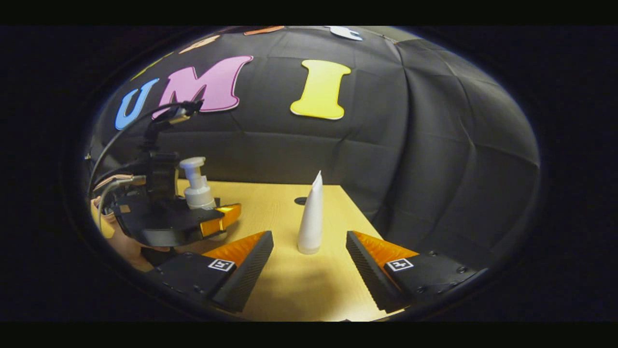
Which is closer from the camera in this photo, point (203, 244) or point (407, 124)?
point (203, 244)

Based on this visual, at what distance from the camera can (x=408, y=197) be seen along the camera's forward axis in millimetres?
522

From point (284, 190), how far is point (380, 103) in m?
0.48

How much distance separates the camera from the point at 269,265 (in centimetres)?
17.9

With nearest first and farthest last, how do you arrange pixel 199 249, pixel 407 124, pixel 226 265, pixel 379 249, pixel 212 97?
1. pixel 226 265
2. pixel 379 249
3. pixel 199 249
4. pixel 212 97
5. pixel 407 124

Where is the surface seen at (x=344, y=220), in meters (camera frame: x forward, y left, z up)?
(0.330, -0.081, -0.092)

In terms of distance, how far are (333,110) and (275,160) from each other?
260 mm

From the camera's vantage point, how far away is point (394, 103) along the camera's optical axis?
38.6 cm

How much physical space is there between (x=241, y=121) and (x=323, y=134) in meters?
0.26

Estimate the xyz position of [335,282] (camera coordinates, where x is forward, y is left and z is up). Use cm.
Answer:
(16.0, -3.7, -15.7)

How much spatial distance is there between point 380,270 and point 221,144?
51.1 cm

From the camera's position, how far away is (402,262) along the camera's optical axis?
64 mm

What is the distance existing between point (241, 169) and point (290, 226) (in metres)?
0.30

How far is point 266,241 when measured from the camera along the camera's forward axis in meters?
0.12

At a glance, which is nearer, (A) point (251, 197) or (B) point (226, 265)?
(B) point (226, 265)

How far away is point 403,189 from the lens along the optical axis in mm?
538

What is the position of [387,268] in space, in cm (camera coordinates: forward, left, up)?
(6.4, -4.8, -5.8)

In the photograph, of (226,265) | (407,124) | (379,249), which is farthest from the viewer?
(407,124)

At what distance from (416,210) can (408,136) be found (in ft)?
1.19

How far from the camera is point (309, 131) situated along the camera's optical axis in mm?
419

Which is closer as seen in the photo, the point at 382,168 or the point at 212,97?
the point at 212,97

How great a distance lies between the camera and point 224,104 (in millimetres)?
313

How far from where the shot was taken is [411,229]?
19.82 inches
